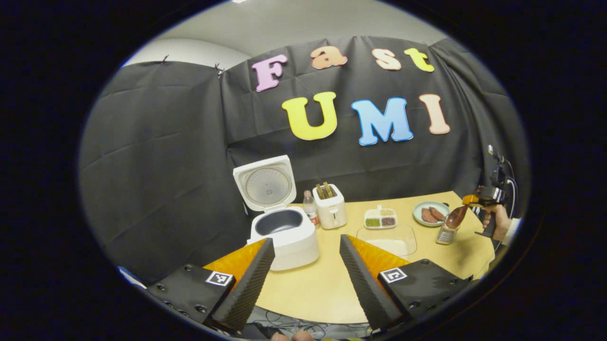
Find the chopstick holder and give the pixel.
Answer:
(446,233)

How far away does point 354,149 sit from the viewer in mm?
908

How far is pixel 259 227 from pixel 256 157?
64.5 centimetres

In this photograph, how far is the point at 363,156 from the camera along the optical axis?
0.903 meters

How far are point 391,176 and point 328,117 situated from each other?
0.597 metres

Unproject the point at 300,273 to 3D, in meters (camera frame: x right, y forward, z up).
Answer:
(-0.014, 0.452, -0.430)

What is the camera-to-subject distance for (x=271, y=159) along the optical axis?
0.639 m

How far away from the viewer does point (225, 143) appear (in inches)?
42.32

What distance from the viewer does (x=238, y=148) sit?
1.096 metres

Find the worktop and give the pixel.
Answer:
(308, 289)

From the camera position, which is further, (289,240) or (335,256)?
(335,256)

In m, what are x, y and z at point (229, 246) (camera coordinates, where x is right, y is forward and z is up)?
(-0.557, 0.902, -0.631)

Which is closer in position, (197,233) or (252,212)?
(197,233)

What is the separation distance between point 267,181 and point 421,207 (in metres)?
0.831

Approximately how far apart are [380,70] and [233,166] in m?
1.347

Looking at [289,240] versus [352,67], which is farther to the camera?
[352,67]

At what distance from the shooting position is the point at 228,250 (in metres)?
0.883

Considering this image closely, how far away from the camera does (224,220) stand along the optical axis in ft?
3.082

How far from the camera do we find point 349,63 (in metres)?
0.712
